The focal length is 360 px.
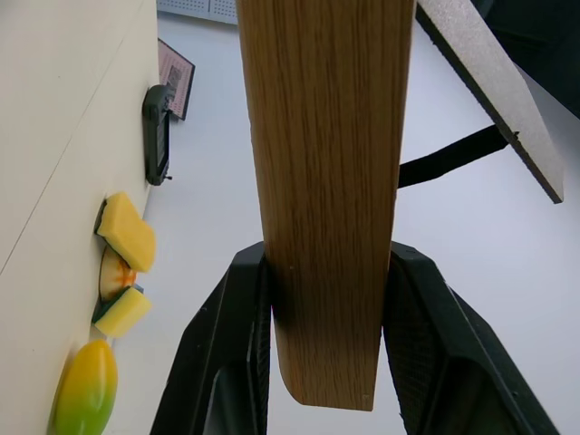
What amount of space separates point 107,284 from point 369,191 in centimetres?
46.4

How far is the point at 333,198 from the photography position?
0.232ft

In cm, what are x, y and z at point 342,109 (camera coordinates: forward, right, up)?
(6.4, 1.0, 1.9)

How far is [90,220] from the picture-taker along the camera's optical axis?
406 millimetres

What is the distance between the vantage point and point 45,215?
0.30m

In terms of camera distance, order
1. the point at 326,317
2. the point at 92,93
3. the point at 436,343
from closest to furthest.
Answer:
the point at 436,343
the point at 326,317
the point at 92,93

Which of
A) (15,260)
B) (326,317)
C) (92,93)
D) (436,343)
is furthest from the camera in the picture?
(92,93)

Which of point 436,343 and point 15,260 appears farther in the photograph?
point 15,260

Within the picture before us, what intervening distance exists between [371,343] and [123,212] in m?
0.42

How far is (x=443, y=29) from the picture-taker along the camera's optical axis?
0.07 meters

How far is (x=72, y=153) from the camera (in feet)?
1.12

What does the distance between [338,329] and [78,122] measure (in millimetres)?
363

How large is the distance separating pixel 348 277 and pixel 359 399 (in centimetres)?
4.6

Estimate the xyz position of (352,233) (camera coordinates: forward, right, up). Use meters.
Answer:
(0.074, 0.014, -0.003)

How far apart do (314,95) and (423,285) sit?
42mm

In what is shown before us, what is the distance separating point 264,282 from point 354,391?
0.05m

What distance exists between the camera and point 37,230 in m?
0.29

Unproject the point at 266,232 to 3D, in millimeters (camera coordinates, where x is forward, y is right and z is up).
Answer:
(78, -4, -3)

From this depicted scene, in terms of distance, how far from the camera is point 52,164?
30.3 cm

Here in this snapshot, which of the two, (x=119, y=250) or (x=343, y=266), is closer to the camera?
(x=343, y=266)

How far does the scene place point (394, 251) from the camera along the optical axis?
0.08 meters

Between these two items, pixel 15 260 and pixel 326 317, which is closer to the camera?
pixel 326 317

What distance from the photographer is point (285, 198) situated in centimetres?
7.2
